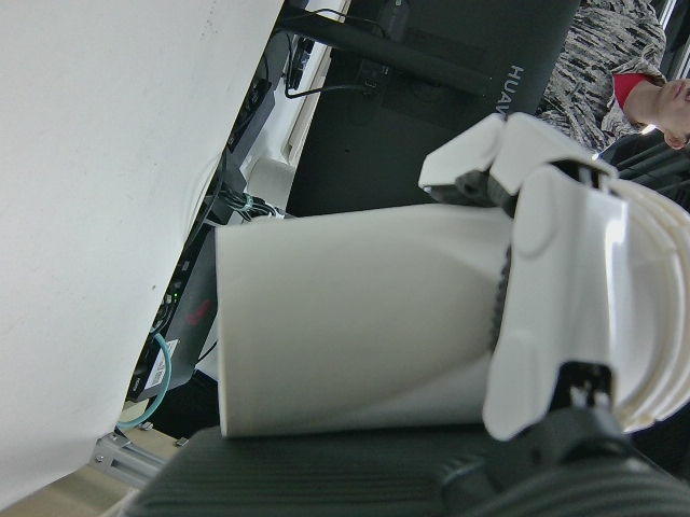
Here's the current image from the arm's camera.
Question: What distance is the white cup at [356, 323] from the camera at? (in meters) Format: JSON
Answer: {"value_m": 0.102}

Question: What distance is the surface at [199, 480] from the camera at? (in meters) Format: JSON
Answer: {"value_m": 0.093}

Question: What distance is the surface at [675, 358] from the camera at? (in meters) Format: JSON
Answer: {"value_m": 0.100}

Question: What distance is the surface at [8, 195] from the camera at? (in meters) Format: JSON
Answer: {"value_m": 0.307}

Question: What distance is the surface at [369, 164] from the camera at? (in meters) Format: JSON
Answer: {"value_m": 0.773}

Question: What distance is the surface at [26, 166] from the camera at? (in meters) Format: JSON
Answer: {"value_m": 0.312}

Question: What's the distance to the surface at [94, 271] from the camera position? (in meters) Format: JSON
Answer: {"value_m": 0.425}

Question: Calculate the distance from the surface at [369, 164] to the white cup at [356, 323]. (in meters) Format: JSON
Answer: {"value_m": 0.692}

